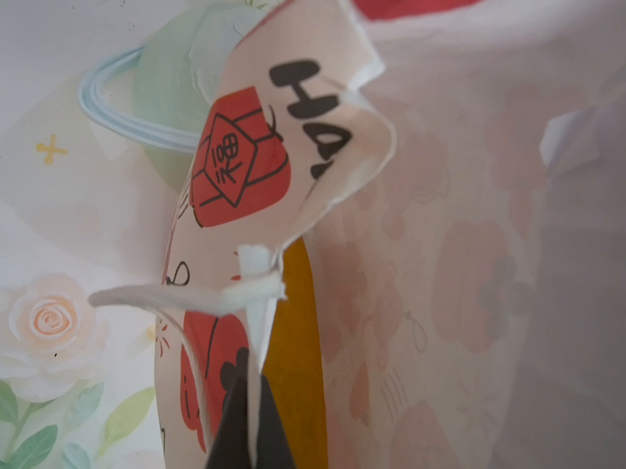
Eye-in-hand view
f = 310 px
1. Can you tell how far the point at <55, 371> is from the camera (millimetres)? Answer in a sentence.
Relative to the camera, the point at <55, 371> sits at a depth of 229 mm.
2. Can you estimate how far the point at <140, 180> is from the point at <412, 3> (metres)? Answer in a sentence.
Measured point to point, the point at <412, 3> and the point at <140, 180> are 0.255 m apart.
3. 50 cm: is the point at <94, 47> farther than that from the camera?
Nope.
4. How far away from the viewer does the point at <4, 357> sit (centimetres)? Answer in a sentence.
Along the camera's viewing axis, the point at <4, 357> is 21.3 cm out.
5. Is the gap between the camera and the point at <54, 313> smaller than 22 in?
Yep.
